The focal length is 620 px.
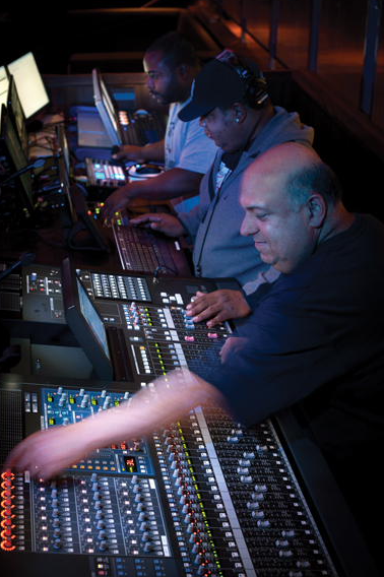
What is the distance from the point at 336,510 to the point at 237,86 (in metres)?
1.59

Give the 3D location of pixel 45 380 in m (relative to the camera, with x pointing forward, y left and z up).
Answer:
(1.57, 0.37, -0.23)

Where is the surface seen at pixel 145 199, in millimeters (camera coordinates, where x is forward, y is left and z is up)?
(3325, 250, 481)

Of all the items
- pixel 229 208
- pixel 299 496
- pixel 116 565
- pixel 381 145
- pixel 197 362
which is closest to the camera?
pixel 116 565

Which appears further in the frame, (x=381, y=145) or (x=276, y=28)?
(x=276, y=28)

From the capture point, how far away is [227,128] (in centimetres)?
238

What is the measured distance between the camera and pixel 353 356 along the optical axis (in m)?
1.47

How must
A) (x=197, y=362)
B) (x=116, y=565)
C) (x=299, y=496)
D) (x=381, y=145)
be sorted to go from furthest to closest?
(x=381, y=145) > (x=197, y=362) > (x=299, y=496) > (x=116, y=565)

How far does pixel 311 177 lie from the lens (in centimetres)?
147

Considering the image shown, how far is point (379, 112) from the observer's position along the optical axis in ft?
11.8

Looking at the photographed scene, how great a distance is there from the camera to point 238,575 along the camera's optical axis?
1183 mm

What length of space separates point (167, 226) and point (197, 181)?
49 centimetres

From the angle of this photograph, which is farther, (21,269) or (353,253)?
(21,269)

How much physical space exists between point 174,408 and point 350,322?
0.47 m

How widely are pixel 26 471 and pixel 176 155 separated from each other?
258 cm

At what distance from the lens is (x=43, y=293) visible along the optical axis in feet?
6.51

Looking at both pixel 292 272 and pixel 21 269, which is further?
pixel 21 269

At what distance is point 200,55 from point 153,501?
4.15m

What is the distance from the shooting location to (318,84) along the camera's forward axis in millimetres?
4374

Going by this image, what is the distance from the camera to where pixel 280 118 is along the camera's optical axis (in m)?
2.38

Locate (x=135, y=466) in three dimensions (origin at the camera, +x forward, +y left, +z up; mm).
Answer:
(1388, 127, -401)

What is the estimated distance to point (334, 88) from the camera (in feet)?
13.9

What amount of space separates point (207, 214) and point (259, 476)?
55.5 inches
